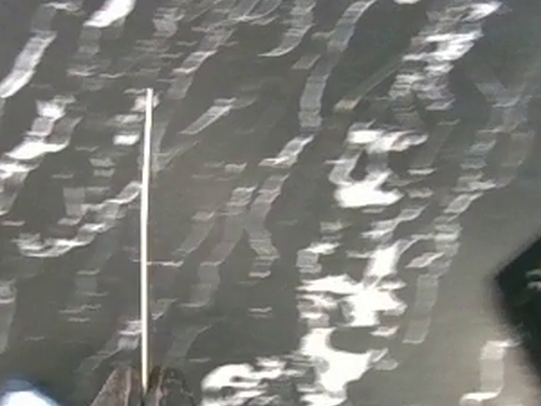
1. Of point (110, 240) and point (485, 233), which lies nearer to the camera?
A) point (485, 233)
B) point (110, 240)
A
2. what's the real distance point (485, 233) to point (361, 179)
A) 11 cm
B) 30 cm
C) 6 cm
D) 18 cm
C
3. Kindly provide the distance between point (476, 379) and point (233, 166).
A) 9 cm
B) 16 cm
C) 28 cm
B
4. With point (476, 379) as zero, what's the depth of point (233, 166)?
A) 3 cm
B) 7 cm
B
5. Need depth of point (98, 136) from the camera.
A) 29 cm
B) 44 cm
B
